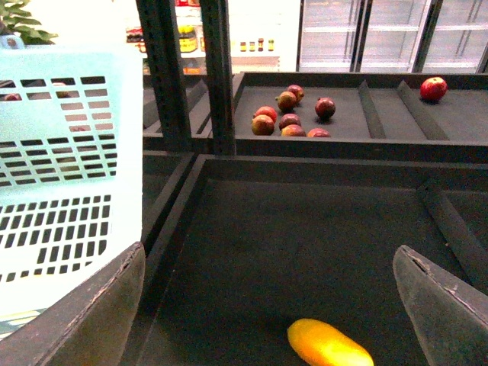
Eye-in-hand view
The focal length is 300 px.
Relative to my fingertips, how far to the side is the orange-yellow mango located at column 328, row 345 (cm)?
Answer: right: 11.0 cm
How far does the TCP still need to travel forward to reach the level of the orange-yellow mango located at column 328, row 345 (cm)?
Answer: approx. 17.9 cm
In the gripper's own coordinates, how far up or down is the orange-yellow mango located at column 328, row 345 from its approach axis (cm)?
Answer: down: 33.6 cm
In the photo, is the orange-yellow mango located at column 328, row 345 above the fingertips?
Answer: no
